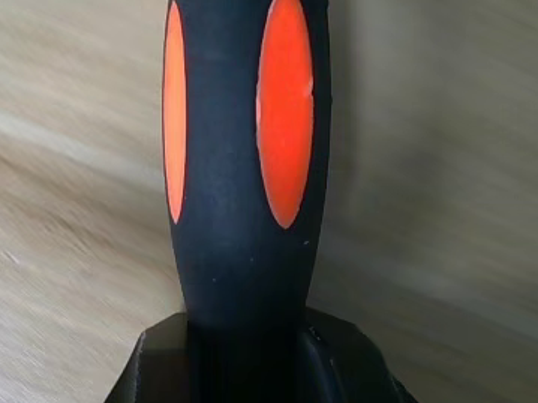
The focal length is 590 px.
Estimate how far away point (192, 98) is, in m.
0.082
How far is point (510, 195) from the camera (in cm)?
11.0
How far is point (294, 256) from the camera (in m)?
0.083
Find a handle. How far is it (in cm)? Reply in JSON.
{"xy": [246, 86], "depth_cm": 7.9}
